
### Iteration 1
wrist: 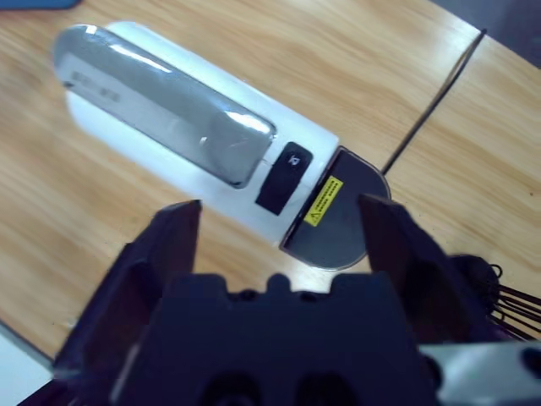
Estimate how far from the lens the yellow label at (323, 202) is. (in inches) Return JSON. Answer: {"estimate_in": 8.6}

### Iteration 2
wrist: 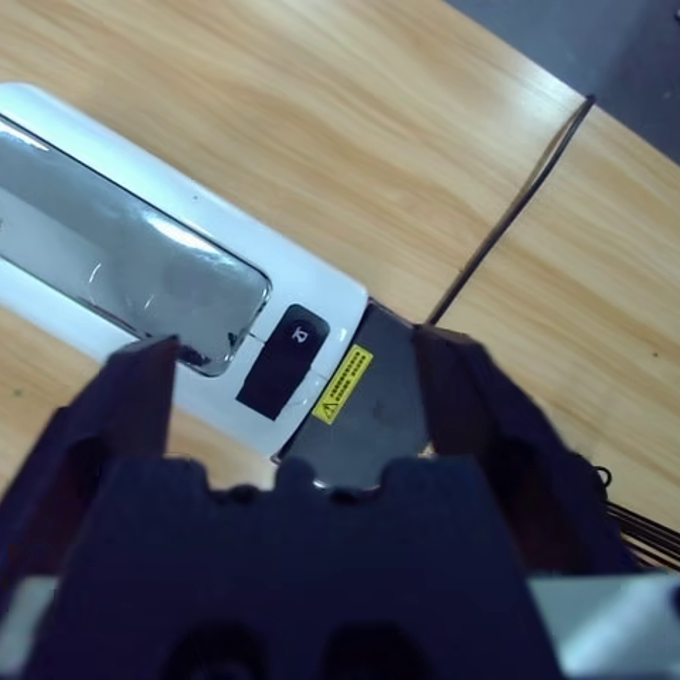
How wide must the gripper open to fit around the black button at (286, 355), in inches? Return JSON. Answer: {"estimate_in": 0.8}
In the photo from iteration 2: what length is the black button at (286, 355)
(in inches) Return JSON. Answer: {"estimate_in": 1.9}
